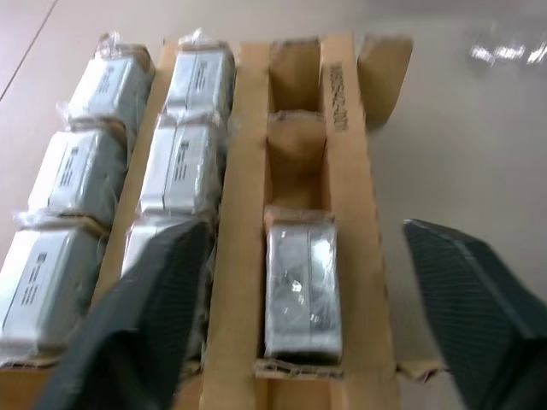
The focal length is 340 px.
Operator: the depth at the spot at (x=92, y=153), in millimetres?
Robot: 136 millimetres
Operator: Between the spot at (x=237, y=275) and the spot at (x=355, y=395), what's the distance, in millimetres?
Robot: 53 millimetres
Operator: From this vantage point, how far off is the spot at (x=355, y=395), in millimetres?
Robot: 101 millimetres
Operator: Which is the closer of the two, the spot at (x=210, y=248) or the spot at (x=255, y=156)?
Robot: the spot at (x=210, y=248)
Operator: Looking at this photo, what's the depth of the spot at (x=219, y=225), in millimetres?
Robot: 131 millimetres
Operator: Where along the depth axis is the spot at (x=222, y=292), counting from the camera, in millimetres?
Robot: 117 millimetres
